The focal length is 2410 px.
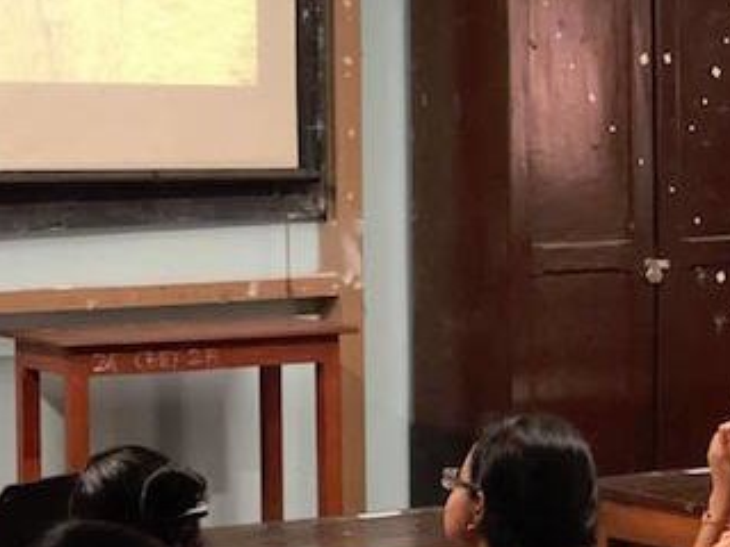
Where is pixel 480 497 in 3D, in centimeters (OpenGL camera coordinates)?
(14, -27, -286)

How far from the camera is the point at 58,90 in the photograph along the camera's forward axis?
19.6 feet

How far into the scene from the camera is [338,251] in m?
6.46

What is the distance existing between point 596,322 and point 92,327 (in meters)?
1.36

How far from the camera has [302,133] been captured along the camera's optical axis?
20.9 feet

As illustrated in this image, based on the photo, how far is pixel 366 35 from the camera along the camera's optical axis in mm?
6573

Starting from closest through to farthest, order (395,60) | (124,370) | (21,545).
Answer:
(21,545) < (124,370) < (395,60)

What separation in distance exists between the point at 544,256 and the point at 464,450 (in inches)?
22.6

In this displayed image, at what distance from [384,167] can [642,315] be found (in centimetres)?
81

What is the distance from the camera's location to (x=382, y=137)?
6.62 metres

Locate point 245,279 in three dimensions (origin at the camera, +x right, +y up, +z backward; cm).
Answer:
(-31, -2, -635)

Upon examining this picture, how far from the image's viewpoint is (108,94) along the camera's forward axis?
6058 mm

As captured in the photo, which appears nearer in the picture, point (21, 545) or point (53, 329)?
point (21, 545)

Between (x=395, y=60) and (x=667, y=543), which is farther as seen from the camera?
(x=395, y=60)

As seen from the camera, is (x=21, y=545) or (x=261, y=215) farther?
(x=261, y=215)

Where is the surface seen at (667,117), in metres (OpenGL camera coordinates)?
(0.82, 0.42, -6.57)

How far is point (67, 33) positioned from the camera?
599 cm

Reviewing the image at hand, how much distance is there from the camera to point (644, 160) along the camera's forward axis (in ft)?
21.4

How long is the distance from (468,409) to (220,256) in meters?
0.79

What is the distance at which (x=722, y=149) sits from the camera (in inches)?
263

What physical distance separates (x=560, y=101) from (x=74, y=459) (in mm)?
1643

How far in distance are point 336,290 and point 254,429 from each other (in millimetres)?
435

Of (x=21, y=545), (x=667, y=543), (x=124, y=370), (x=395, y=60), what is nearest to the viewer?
(x=21, y=545)
